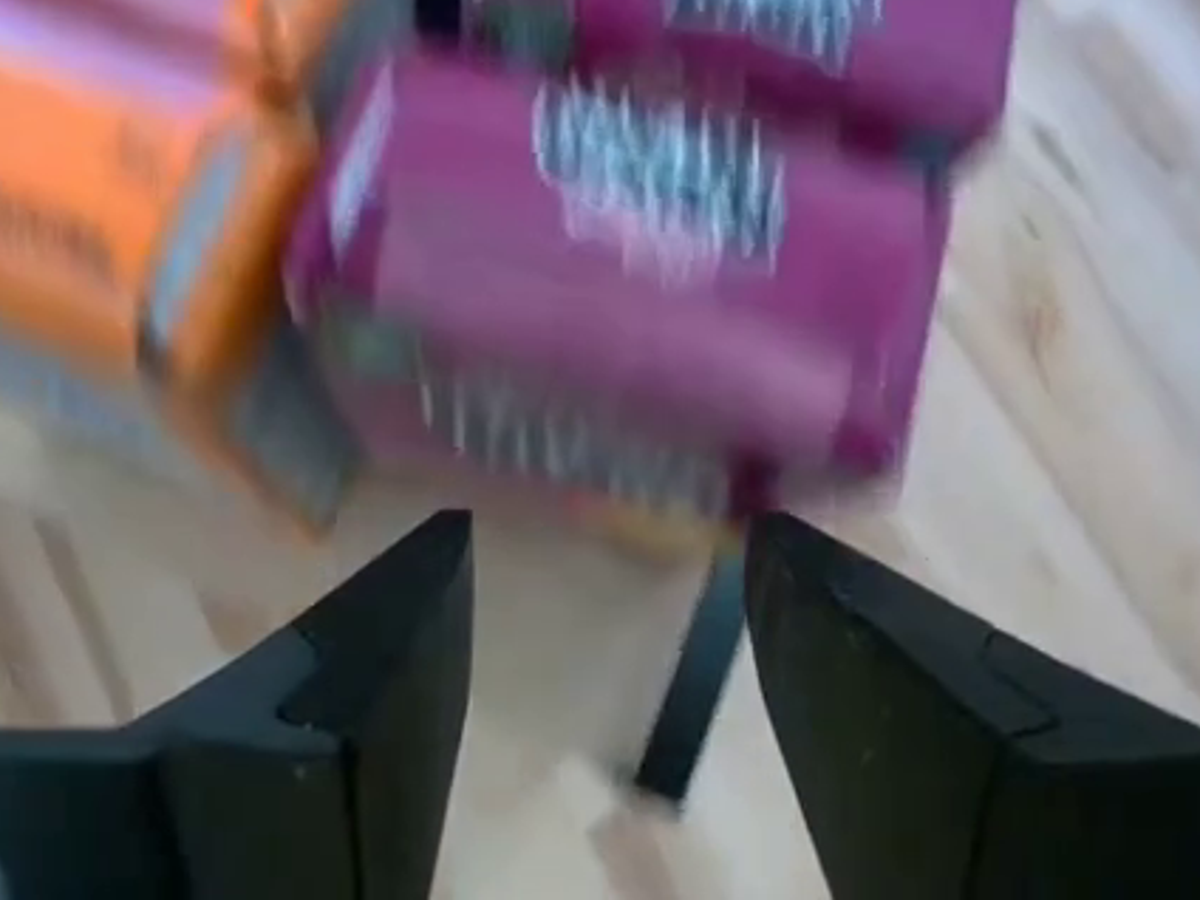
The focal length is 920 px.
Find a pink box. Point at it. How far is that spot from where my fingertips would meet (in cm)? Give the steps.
Where the fingertips would meet: at (619, 554), depth ~ 10.9 cm
Pink box: at (615, 278), depth ~ 10.3 cm
Forward = object depth - fingertip depth = 10.3 - 10.9 = -0.6 cm
Right of the fingertips ~ -0.1 cm
Down from the fingertips ~ -3.2 cm
Straight-line distance = sqrt(forward**2 + right**2 + down**2) = sqrt((-0.6)**2 + (-0.1)**2 + (-3.2)**2) = 3.3 cm
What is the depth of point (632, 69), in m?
0.12
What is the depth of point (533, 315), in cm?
10.2
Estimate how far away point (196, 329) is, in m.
0.10
